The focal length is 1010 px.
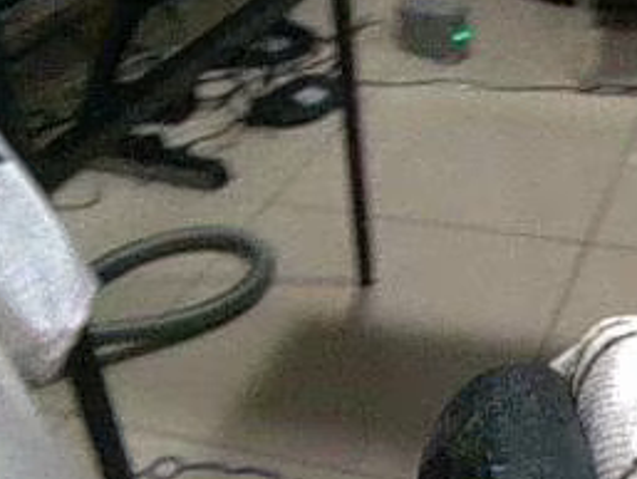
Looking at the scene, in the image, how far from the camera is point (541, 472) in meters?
0.07

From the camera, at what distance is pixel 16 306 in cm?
58.8

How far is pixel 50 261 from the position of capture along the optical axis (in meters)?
0.59

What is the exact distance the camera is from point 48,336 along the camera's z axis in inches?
23.43

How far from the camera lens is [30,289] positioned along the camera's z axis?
0.59m

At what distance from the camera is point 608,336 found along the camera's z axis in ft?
0.30

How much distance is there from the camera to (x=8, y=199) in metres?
0.57

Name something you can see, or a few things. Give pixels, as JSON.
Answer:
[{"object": "hose", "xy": [256, 266]}]

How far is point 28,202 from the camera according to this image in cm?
57.4
